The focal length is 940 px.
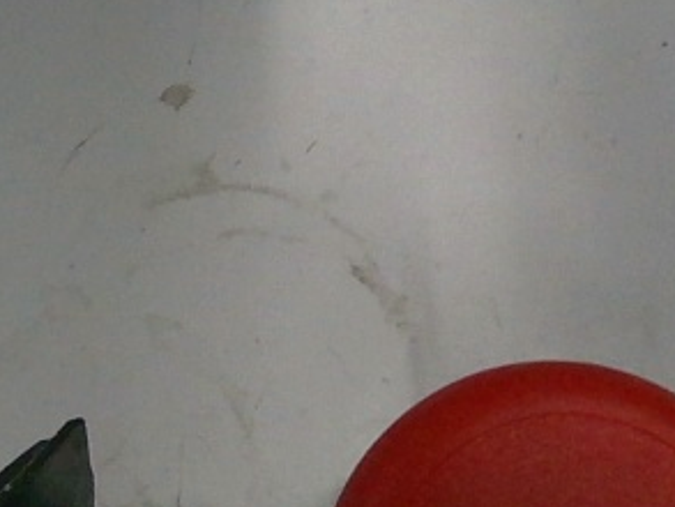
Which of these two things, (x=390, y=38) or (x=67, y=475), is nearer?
(x=67, y=475)

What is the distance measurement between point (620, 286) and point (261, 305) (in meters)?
0.058

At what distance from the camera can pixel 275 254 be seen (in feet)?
0.501

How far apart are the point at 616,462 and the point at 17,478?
0.180 feet

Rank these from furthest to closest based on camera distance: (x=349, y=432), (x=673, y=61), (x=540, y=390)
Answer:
1. (x=673, y=61)
2. (x=349, y=432)
3. (x=540, y=390)

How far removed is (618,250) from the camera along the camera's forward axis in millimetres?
152

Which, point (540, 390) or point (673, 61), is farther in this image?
point (673, 61)

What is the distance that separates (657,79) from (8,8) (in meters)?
0.117

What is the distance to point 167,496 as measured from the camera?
139 mm

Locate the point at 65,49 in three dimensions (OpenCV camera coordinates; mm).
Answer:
(-48, -36, 167)

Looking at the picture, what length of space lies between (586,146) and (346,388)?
0.059 meters

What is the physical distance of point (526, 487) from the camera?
7.5 cm

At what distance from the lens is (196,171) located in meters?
0.158

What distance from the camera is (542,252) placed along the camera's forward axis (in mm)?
152

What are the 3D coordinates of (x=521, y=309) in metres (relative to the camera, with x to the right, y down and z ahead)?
(0.030, 0.009, 0.149)

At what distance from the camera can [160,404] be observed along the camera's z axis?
14.4 cm

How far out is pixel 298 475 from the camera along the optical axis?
14.1cm

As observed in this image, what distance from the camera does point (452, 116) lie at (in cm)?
16.2

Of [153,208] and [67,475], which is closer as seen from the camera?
[67,475]

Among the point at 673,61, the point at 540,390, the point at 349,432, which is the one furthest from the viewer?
the point at 673,61

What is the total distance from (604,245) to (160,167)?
7.5 centimetres

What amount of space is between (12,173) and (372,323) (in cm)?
6.5

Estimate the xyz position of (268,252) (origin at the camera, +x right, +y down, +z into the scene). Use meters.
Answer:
(-0.011, 0.000, 0.153)
